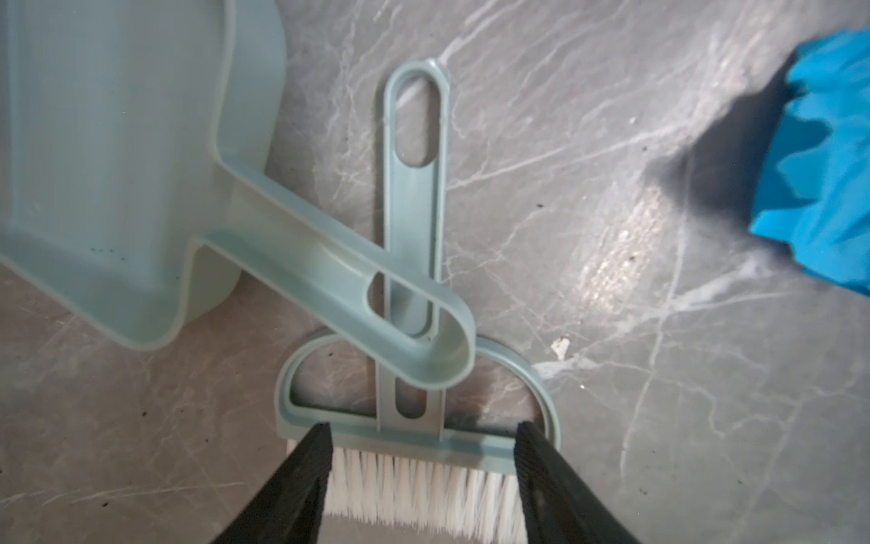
(1) Which direction word would mislead someone about where the dustpan located at (118, 164) is relative to the pale-teal hand brush located at (413, 211), left or right?
Solution: right
(2) Suppose the dustpan located at (118, 164) stays put and the pale-teal hand brush located at (413, 211) gets nudged away from it. Seen from the camera, does the pale-teal hand brush located at (413, 211) slide left or right?
Solution: right
